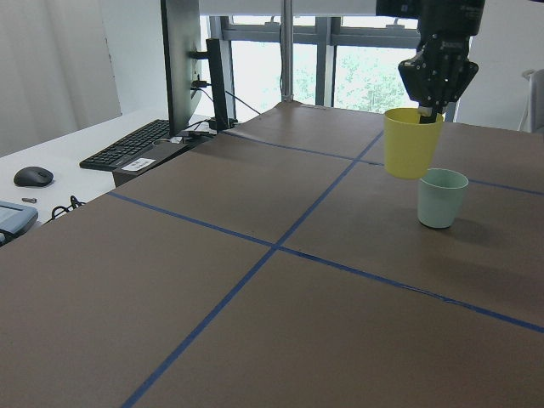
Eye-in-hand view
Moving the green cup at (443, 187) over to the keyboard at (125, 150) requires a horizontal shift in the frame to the left.
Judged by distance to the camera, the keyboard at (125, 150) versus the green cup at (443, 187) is farther.
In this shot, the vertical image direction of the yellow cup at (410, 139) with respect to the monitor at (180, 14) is down.
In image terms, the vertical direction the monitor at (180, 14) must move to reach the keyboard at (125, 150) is down.
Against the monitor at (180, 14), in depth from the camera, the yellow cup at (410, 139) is closer.
